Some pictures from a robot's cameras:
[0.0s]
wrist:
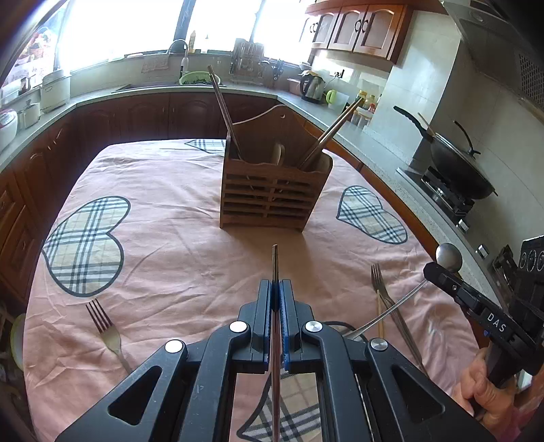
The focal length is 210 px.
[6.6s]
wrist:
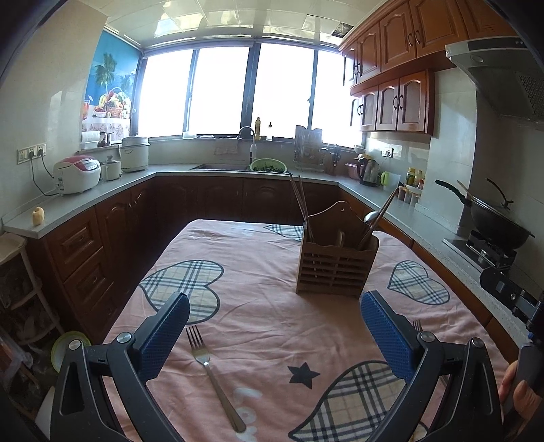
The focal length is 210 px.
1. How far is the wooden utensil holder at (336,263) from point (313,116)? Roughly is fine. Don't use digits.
One thousand eight hundred eighty millimetres.
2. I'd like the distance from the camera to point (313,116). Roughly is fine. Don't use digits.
One thousand eight hundred forty millimetres.
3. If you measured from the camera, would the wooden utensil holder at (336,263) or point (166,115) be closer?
The wooden utensil holder at (336,263).
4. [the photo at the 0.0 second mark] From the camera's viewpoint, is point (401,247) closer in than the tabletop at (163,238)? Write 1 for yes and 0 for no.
0
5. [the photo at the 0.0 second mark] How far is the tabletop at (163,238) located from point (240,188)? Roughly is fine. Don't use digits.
One hundred forty-four millimetres.
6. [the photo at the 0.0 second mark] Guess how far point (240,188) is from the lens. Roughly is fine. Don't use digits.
Three hundred thirteen millimetres.
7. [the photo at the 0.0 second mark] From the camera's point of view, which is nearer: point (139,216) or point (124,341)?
Point (124,341).
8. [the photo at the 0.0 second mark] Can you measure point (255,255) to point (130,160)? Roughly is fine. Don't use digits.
Four hundred seven millimetres.
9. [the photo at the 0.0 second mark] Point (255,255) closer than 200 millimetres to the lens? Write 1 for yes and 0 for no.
0
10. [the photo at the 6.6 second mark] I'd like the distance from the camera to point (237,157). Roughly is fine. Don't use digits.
One thousand eight hundred forty-four millimetres.
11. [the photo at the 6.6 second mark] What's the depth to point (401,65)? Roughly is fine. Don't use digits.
Nine hundred twenty-eight millimetres.
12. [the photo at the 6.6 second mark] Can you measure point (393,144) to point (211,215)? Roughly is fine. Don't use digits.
One thousand four hundred sixty-one millimetres.
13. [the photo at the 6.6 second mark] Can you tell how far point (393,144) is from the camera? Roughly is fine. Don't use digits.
One thousand four hundred one millimetres.
